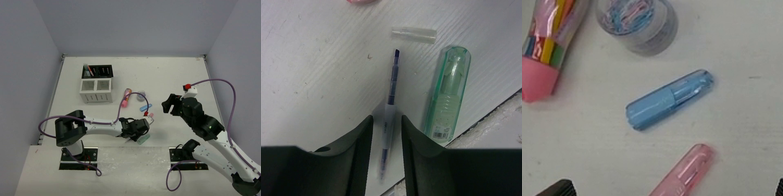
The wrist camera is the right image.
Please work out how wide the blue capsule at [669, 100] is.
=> 0.023 meters.
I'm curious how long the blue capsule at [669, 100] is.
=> 0.085 meters.
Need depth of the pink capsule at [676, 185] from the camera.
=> 0.364 meters.
